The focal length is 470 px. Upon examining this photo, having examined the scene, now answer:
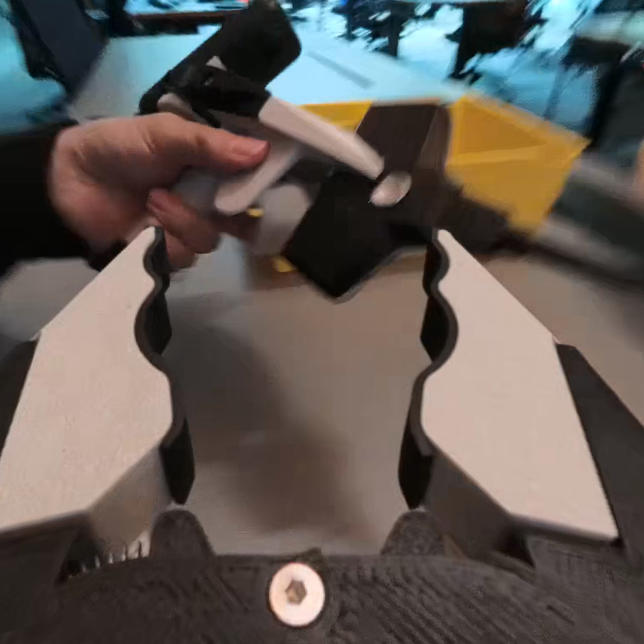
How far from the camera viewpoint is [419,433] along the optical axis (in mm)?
75

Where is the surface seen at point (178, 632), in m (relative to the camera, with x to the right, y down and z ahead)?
(-0.015, 0.030, 0.050)

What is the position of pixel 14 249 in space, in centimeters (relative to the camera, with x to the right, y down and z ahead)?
(-19.3, -4.7, 27.8)

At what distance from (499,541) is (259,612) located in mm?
35

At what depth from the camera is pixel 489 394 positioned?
0.081 m

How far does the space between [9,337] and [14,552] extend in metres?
0.364

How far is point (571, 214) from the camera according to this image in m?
0.540

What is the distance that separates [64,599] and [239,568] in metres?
0.018

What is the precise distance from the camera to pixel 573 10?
15.271ft

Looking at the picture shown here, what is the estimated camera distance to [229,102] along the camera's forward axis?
21.1 cm

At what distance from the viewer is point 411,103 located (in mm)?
203

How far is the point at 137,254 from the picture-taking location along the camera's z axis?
4.37 inches

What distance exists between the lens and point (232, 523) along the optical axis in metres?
0.254

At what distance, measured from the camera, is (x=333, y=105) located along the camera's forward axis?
0.530 meters

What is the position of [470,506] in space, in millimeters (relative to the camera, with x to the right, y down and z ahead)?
(20, 25, 70)
